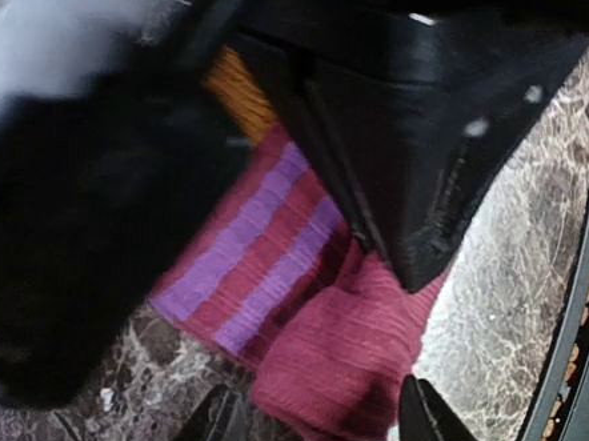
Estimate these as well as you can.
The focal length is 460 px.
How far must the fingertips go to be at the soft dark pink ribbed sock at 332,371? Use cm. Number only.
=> 1.1
